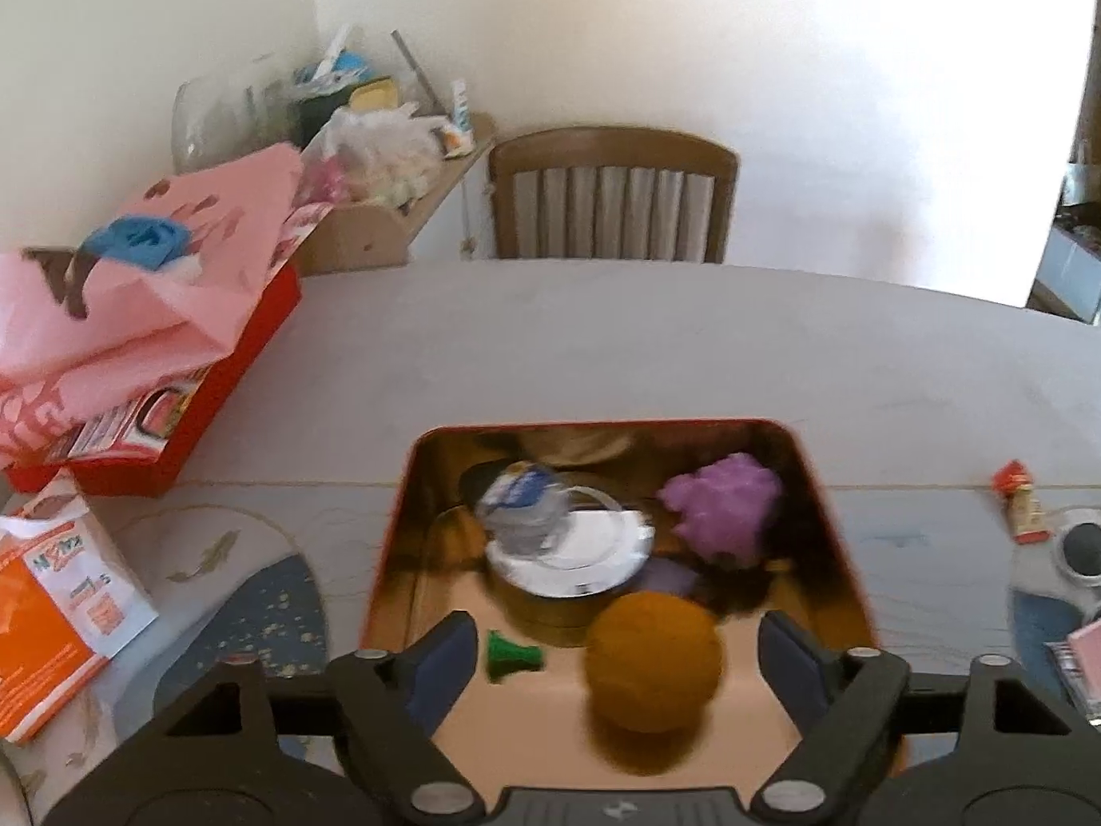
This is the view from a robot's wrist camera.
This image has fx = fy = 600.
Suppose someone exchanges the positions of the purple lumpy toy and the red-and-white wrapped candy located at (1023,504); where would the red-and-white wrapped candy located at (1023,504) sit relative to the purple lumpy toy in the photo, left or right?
left
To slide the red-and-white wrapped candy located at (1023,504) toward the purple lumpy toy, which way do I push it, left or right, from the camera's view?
left
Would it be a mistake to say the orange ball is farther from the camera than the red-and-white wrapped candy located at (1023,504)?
yes
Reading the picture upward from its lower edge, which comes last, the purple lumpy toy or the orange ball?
the purple lumpy toy
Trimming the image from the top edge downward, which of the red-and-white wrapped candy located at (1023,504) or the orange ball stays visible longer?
the orange ball
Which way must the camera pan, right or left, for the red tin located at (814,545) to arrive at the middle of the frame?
right
